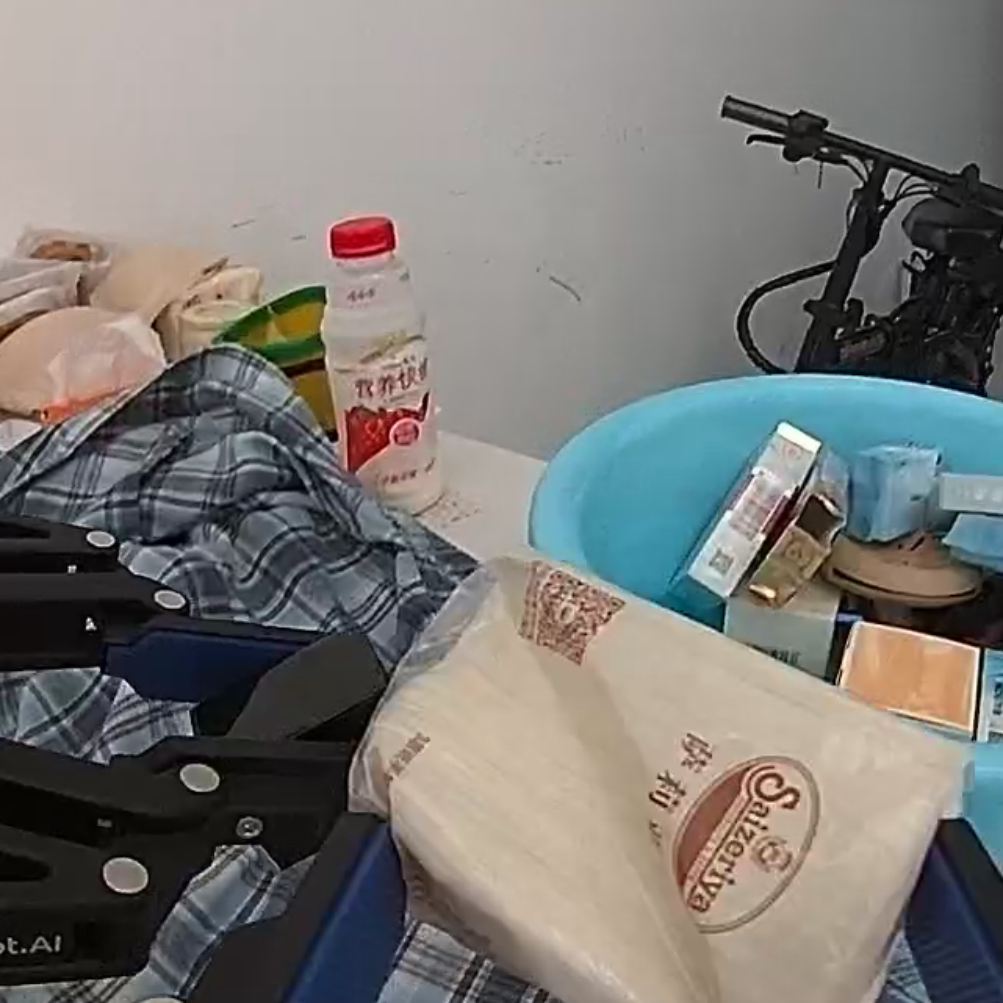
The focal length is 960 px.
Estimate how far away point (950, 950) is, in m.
0.096
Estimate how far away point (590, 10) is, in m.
1.232
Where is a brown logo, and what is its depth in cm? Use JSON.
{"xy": [748, 830], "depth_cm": 10.8}
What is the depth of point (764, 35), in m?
1.633
